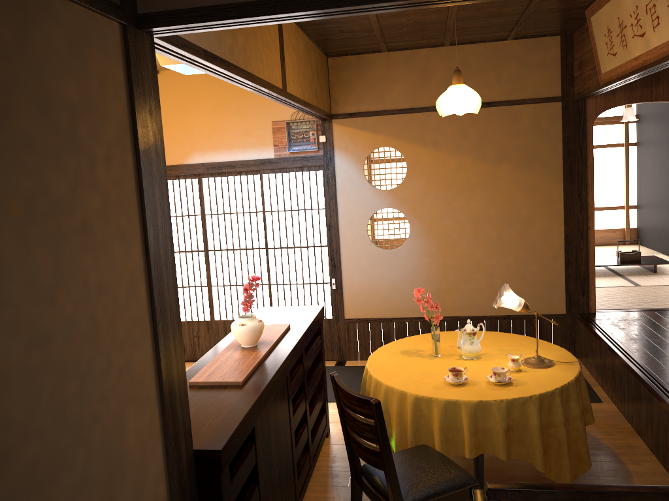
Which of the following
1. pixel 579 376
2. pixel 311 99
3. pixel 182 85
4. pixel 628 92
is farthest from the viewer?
pixel 182 85

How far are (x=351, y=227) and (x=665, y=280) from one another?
3.79 metres

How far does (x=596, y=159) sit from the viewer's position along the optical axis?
13.2 metres

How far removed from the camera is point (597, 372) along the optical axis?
194 inches

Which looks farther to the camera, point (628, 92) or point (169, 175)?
point (169, 175)

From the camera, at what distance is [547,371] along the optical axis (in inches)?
134

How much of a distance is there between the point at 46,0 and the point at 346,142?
434 centimetres

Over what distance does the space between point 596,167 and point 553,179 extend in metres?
8.84

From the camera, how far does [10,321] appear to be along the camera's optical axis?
1252mm

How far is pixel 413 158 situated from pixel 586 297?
2111 millimetres

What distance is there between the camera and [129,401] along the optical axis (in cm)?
172

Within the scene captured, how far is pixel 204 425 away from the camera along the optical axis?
2321 mm

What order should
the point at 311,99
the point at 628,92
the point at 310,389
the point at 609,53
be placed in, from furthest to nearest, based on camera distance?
the point at 628,92 > the point at 311,99 > the point at 609,53 > the point at 310,389

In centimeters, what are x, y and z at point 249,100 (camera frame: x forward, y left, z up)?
(577, 84, 133)

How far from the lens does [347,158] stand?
5692 millimetres

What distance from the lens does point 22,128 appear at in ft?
4.32

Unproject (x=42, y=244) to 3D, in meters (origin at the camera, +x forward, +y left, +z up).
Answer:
(1.37, 0.69, -0.03)

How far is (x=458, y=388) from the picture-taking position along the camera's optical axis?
10.6 feet

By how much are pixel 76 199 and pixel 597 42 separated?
13.3 feet

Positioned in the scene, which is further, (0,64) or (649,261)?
(649,261)

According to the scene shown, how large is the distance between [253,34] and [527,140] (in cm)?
319

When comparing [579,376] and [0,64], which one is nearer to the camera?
[0,64]

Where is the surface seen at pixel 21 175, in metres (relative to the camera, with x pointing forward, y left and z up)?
(1.31, 0.71, 0.13)
